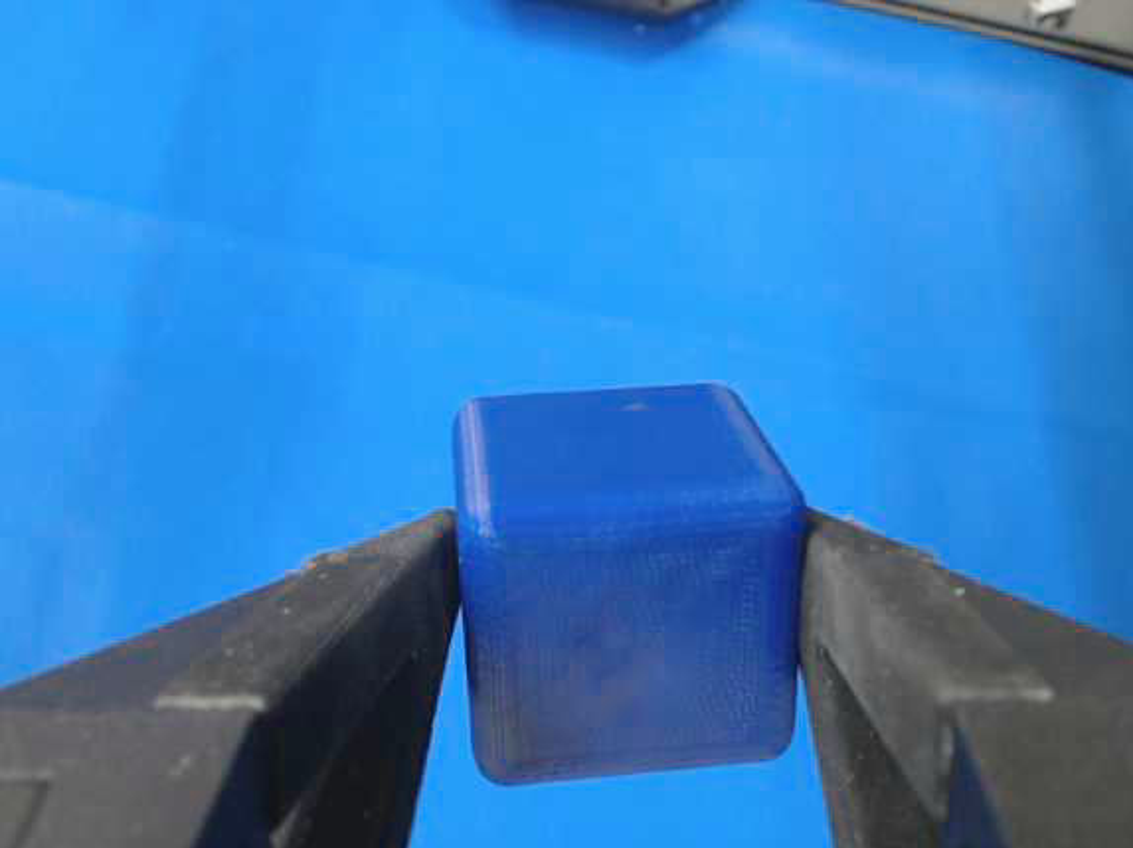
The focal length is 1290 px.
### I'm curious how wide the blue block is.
3.7 centimeters.

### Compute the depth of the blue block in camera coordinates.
13.7 centimeters.

